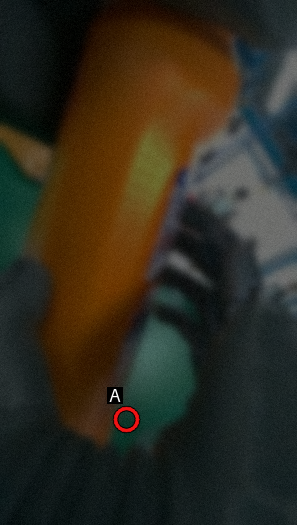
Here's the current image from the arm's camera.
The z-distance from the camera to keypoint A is 312 millimeters.
